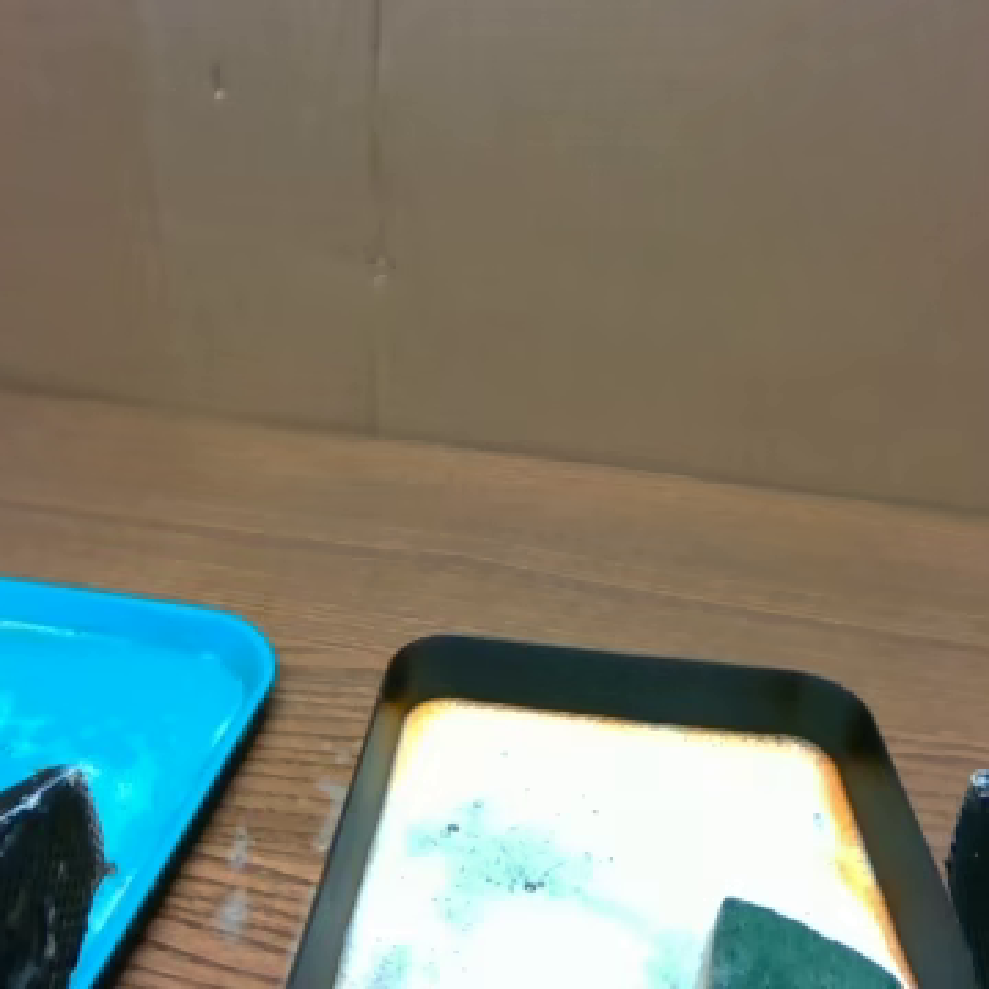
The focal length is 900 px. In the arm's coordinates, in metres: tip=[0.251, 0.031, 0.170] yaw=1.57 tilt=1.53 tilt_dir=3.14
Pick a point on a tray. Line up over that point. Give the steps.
Tray: pixel (671, 696)
Going straight down, the gripper lands: below the picture
Error right in the picture ≈ 0.074 m
Error up in the picture ≈ 0.219 m
Picture right, in the arm's axes = (cos(yaw), sin(yaw)) = (cos(1.57), sin(1.57)) = (0.001, 1.000)
Picture up, in the arm's axes = (-sin(yaw), cos(yaw)) = (-1.000, 0.001)
Move = error right × picture right + error up × picture up = 0.074 × (0.001, 1.000) + 0.219 × (-1.000, 0.001) = (-0.219, 0.074) m
Goal = tip + move = (0.251, 0.031) + (-0.219, 0.074) = (0.032, 0.105) m
Length of the move = √((-0.219)² + 0.074²) = 0.231 m
Lined up before moving (within 0.02 m)? 0.231 ≥ 0.02, so no
